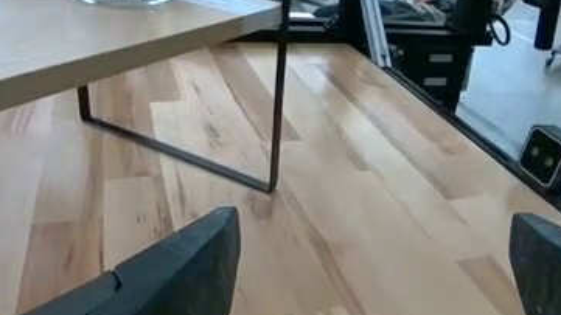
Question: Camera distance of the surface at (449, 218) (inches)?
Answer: 15.7 in

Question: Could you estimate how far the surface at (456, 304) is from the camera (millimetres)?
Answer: 314 mm

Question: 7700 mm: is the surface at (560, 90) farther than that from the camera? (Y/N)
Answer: N

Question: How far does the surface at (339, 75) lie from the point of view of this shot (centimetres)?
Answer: 67.4 cm

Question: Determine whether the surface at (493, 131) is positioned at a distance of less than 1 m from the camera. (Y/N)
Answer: N

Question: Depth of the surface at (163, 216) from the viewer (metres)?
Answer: 0.375 m

